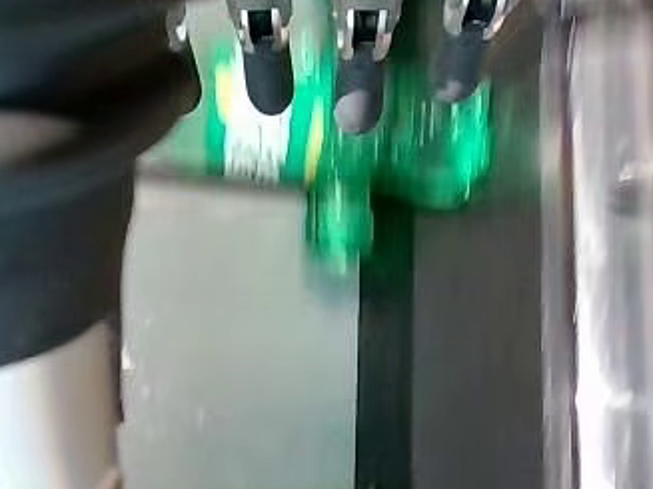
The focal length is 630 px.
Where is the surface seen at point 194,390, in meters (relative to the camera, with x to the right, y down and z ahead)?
(-0.102, 0.113, 0.477)

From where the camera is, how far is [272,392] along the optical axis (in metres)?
0.490

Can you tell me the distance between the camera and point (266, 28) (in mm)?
156

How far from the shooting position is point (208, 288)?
49.0 centimetres

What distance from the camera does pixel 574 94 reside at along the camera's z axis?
23.3 centimetres

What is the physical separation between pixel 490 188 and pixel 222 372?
11.00 inches

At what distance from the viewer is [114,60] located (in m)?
0.054

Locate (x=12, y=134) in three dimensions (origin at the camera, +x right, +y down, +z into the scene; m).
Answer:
(-0.025, -0.009, 0.049)

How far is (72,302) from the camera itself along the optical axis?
2.41 inches

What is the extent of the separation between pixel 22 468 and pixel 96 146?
3.7cm

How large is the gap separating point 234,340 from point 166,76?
44.4 centimetres

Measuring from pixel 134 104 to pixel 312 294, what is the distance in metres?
0.451

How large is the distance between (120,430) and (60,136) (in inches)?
17.90

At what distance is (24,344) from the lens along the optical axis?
2.34 inches

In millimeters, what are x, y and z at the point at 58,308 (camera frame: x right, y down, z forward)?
(-26, 6, 60)

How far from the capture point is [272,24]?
0.156 metres

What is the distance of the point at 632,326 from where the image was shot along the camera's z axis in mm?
226
